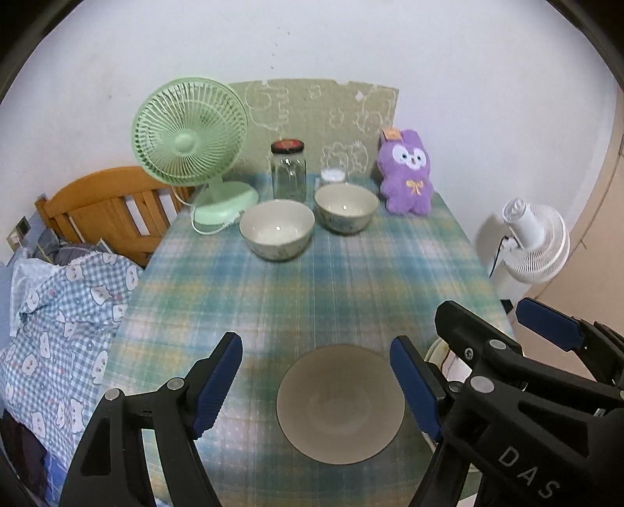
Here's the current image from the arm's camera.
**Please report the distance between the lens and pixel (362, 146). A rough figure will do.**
~56 cm.

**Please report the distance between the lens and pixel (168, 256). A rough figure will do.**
~42 cm.

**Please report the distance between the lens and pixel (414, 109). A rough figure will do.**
~46 cm.

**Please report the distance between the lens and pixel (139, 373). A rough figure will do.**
~27 cm.

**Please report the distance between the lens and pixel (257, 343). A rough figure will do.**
~32 cm.

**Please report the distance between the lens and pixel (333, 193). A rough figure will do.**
~48 cm.

